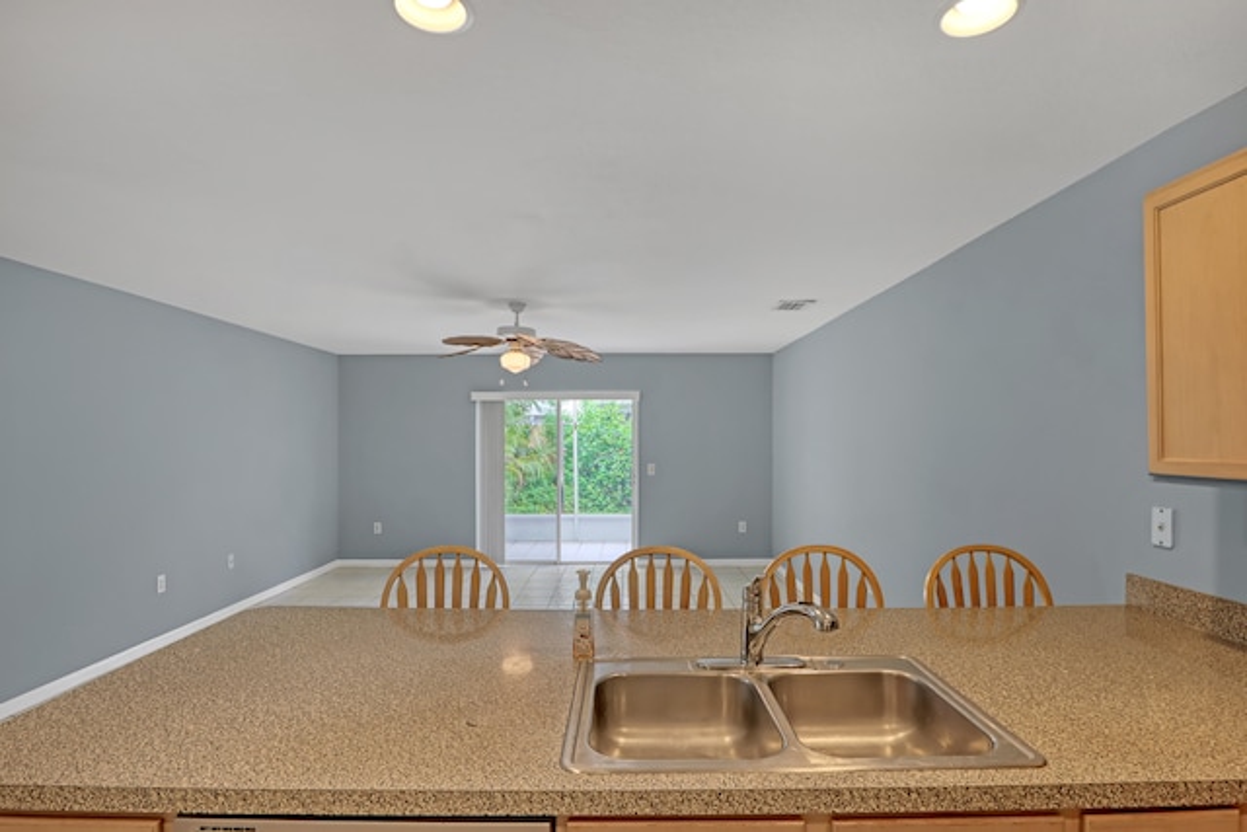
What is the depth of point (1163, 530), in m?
2.055
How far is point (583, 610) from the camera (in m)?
1.569
